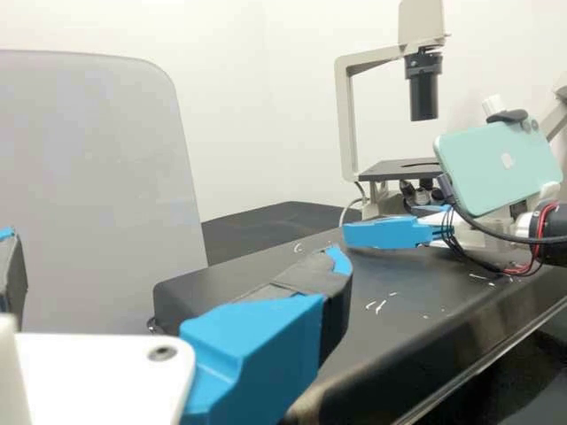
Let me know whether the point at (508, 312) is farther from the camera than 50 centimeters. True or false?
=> false
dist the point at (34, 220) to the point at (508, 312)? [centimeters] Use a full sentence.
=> The segment joining the point at (34, 220) and the point at (508, 312) has a length of 41.0 centimeters.
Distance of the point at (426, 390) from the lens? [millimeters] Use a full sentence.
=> The distance between the lens and the point at (426, 390) is 265 millimeters.
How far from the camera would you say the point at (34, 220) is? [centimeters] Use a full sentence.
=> In this image, the depth of the point at (34, 220) is roughly 35.9 centimeters.
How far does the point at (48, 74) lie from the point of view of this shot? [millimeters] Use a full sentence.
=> Along the camera's viewing axis, the point at (48, 74) is 362 millimeters out.
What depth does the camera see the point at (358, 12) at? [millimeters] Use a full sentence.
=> Relative to the camera, the point at (358, 12) sits at a depth of 1085 millimeters.
